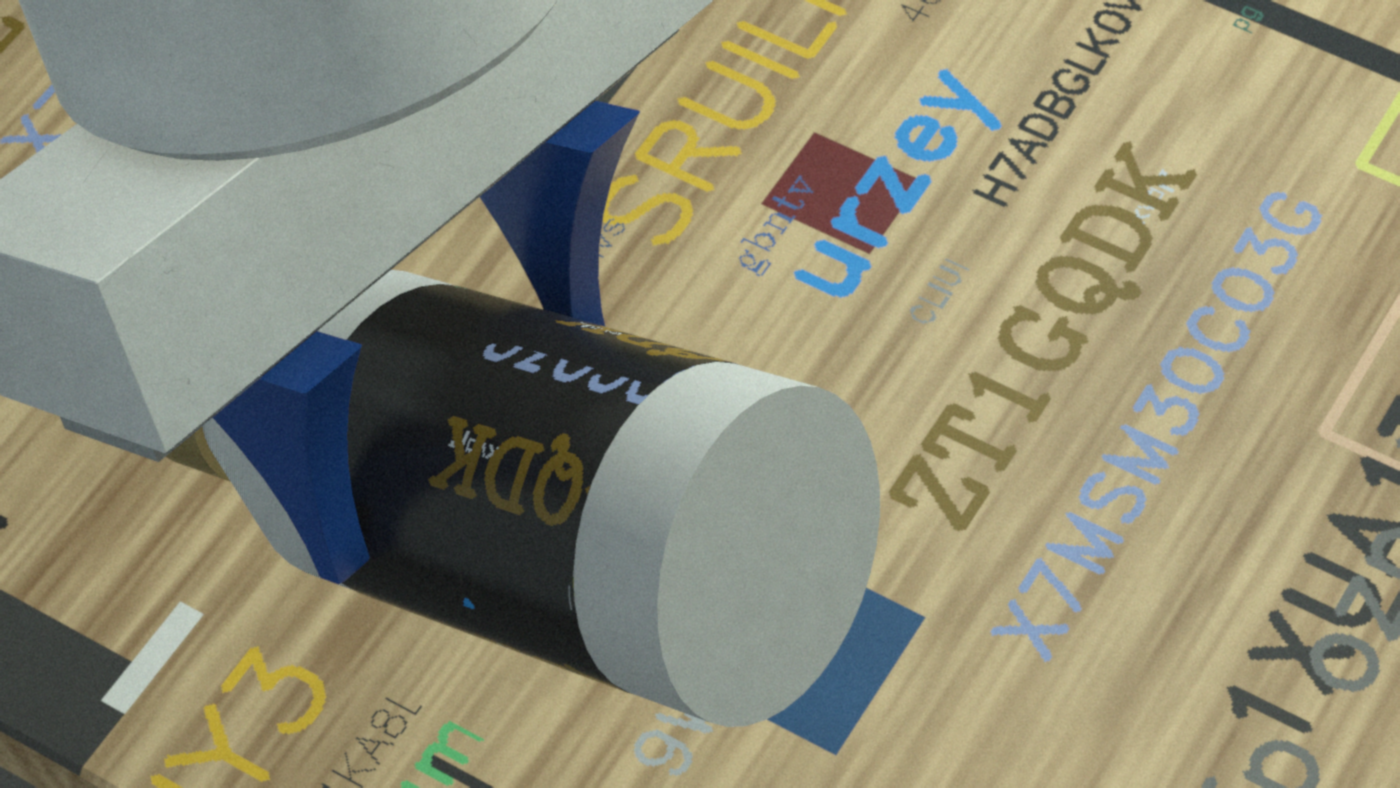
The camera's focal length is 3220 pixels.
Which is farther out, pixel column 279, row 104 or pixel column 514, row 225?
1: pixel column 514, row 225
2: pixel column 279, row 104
1
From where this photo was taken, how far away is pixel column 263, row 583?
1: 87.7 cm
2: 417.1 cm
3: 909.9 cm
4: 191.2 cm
1
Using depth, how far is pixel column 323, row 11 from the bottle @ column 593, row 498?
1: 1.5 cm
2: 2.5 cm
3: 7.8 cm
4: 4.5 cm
3
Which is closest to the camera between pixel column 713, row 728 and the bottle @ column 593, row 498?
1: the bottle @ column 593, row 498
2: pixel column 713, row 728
1
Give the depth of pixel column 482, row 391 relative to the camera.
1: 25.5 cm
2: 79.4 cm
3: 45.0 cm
3
